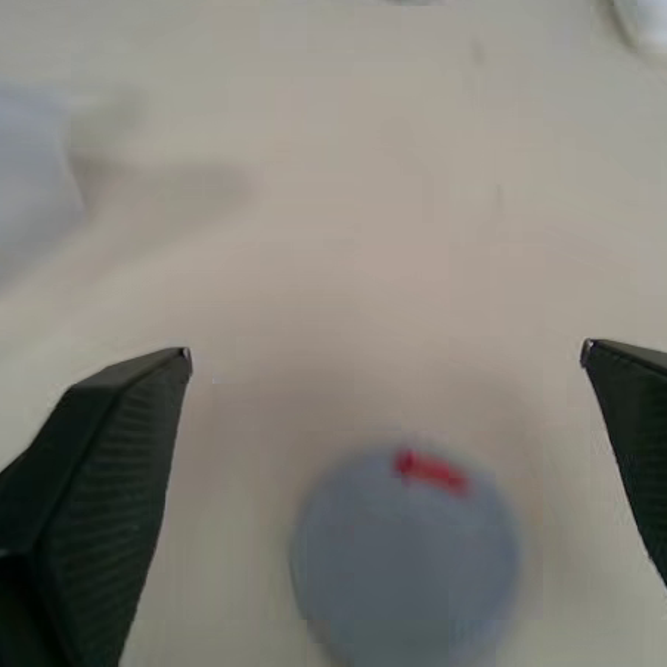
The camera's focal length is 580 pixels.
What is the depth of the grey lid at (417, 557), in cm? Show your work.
Physical size ≈ 5.0 cm
Edges: (291, 557), (517, 557)
Apparent size = 517 - 291 = 226 px
Distance = focal length · physical size / apparent size = 580 · 5.0 / 226 = 12.8 cm
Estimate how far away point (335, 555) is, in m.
0.131
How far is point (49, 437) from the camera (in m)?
0.066
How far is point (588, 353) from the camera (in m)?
0.101
